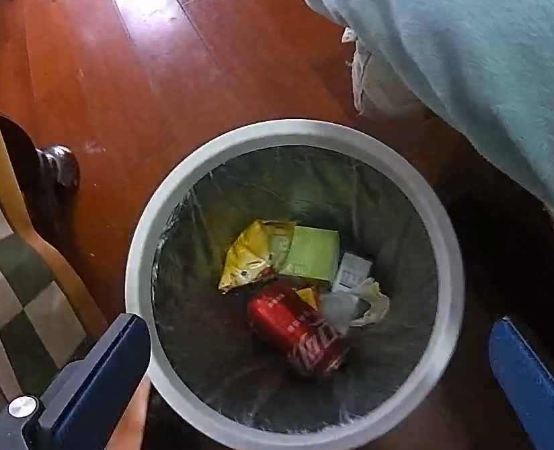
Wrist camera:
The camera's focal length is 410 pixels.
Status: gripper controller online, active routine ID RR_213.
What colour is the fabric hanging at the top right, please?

Light blue-green

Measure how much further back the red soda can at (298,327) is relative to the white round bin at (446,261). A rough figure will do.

0.15m

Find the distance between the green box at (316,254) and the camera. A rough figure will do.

0.45m

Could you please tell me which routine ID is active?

RR_213

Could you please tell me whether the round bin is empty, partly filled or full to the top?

Partly filled

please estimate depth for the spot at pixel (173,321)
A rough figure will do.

0.33m

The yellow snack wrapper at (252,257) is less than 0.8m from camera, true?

yes

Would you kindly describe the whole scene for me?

The camera looks down into a round, lined bin standing on a reddish-brown wood floor, with a few pieces of rubbish at the bottom. A pale fabric hangs at the upper right, and a checked item is at the left. Dark blue gripper fingers show at the lower left and right edges.

